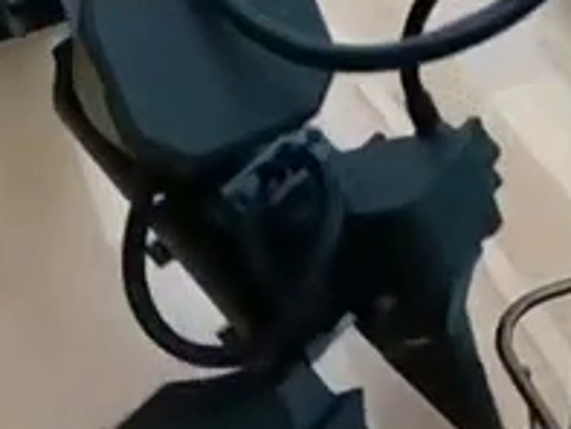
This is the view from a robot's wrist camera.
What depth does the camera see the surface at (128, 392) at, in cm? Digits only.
43.9
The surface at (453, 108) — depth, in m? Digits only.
0.574
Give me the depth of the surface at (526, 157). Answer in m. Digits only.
0.534
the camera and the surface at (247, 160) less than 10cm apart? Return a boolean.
False
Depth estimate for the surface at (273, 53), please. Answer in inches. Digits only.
9.8
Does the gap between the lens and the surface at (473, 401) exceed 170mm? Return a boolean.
True
